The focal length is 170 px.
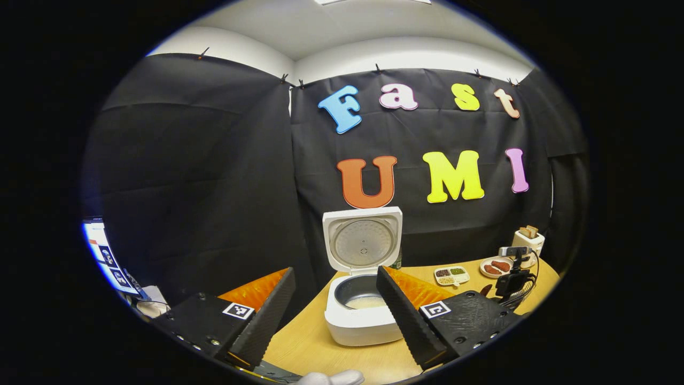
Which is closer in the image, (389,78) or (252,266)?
(252,266)

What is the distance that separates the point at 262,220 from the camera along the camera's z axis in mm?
738

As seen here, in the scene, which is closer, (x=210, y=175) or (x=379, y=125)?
(x=210, y=175)

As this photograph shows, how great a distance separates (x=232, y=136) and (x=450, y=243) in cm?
119.9

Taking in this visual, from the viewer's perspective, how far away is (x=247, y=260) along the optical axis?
63.3 cm

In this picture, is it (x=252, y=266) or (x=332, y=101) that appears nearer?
(x=252, y=266)

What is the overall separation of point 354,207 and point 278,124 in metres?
0.682

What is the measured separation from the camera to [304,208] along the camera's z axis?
959 mm

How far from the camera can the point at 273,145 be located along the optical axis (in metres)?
0.827

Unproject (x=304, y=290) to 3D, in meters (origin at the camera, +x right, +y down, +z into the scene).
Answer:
(-0.219, 0.663, 0.863)

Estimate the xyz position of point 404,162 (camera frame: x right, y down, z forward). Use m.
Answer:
(0.319, -0.181, 0.799)

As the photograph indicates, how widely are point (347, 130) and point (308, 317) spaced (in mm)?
991

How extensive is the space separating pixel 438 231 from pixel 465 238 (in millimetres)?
173

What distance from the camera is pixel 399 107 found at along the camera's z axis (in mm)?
798

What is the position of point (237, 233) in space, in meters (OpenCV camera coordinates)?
(-0.444, 0.192, 0.622)

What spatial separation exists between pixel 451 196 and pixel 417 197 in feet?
0.600

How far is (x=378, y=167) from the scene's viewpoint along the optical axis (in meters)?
0.841

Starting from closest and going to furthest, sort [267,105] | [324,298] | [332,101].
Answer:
[324,298] → [267,105] → [332,101]

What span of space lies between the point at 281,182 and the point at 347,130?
48.4 cm

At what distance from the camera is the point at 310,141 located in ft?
3.098

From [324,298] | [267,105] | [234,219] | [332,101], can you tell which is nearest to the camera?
[324,298]

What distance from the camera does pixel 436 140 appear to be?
0.742m

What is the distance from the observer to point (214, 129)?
1.717 ft
